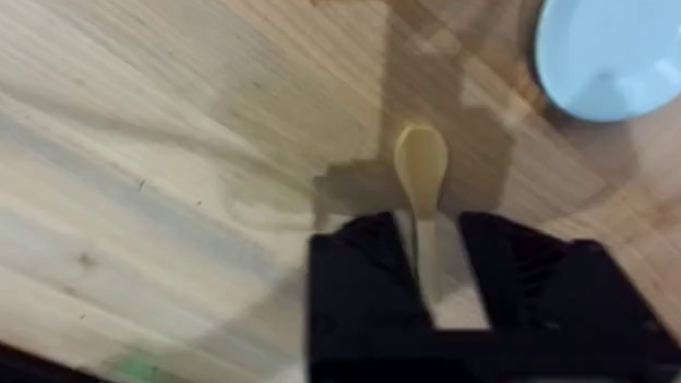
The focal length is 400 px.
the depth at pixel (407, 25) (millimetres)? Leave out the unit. 162
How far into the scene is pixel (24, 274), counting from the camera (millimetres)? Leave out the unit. 214
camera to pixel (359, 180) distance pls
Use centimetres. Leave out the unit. 19.6
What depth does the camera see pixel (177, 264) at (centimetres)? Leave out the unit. 21.6
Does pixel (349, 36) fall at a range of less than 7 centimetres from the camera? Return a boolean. False
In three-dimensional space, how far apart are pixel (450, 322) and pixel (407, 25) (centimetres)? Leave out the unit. 17.8
